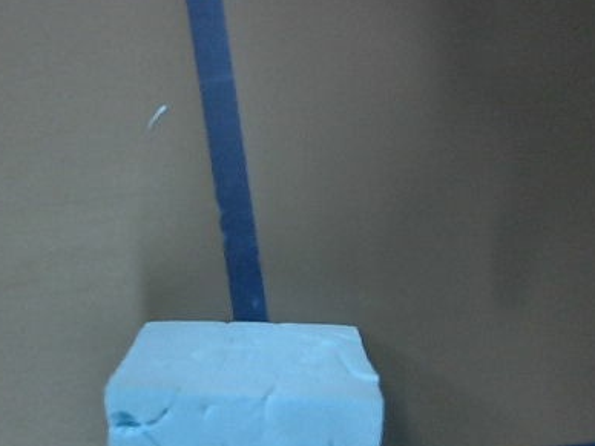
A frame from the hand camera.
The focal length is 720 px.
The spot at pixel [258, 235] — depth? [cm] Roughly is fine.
21
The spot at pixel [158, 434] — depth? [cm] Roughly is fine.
16
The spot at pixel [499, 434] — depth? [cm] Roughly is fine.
22
